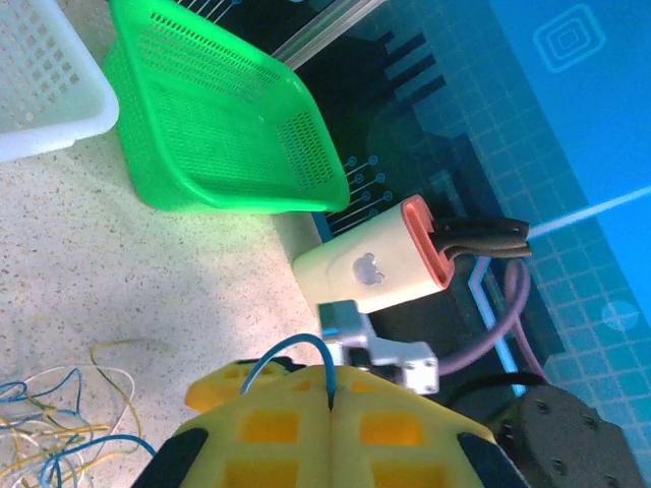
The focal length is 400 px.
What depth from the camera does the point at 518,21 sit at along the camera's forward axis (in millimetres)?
600

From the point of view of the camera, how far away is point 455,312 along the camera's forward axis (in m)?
0.674

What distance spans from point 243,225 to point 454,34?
0.468 m

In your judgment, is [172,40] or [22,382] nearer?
[22,382]

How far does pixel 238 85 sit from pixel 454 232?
1.320 ft

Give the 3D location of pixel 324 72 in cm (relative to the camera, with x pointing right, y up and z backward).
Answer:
(-0.1, 33.6, -77.7)

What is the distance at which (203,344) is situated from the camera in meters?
0.431

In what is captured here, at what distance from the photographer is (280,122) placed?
2.337ft

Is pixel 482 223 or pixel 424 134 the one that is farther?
pixel 424 134

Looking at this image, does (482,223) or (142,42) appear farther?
(482,223)

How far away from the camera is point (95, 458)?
0.306 metres

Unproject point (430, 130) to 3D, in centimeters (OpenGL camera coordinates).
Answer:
(18.1, 19.4, -68.0)

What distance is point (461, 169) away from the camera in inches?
25.92

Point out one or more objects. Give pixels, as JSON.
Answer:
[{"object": "blue cable", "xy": [301, 338]}]

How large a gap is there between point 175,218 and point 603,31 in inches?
24.83

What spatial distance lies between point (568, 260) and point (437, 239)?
206 millimetres

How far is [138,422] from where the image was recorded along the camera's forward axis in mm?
343

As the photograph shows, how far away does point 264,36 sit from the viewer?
2.430ft
